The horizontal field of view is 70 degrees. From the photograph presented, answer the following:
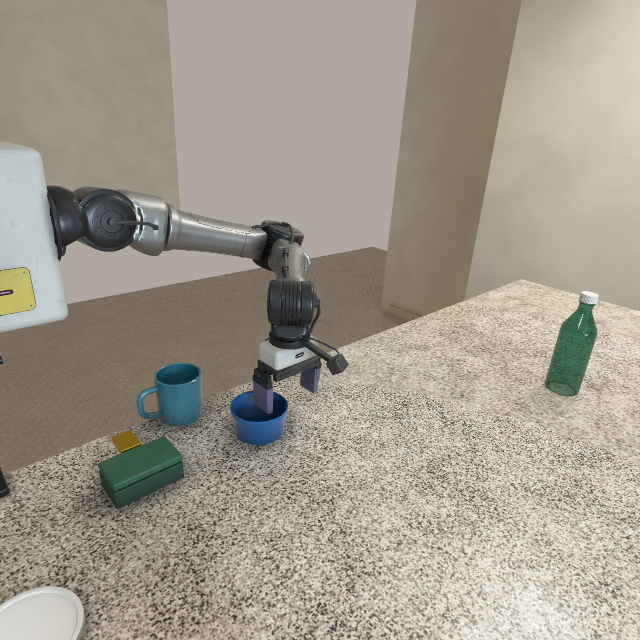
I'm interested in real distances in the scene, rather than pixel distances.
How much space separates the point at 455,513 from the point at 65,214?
2.421ft

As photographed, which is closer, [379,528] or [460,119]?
[379,528]

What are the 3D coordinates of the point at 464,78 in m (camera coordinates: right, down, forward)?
(0.932, -1.557, 2.931)

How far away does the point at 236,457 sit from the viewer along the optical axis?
729mm

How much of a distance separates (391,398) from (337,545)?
376 millimetres

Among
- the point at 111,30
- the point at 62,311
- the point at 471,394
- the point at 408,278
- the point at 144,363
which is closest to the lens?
the point at 62,311

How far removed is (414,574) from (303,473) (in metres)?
0.22

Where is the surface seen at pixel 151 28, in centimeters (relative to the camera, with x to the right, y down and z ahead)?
(-200.4, -346.7, 540.6)

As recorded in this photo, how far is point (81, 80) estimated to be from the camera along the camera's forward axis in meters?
5.10

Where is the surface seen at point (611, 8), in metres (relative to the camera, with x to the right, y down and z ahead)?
(1.232, -1.317, 1.922)

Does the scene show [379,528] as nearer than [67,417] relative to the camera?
Yes

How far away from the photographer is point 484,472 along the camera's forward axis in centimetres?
72.9

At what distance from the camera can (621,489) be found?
0.71 metres

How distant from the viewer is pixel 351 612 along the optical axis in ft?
1.66

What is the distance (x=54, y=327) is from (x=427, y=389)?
3.16 m

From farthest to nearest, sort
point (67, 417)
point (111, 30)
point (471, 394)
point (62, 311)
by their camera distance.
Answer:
point (111, 30)
point (67, 417)
point (471, 394)
point (62, 311)

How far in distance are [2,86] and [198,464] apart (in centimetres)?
563.8

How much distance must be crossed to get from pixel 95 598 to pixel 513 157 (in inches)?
98.92

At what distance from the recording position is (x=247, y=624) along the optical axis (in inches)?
19.19

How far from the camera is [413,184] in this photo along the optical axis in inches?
133.59

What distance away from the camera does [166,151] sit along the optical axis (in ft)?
19.66

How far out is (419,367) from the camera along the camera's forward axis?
3.423ft

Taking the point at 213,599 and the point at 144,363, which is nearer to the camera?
the point at 213,599
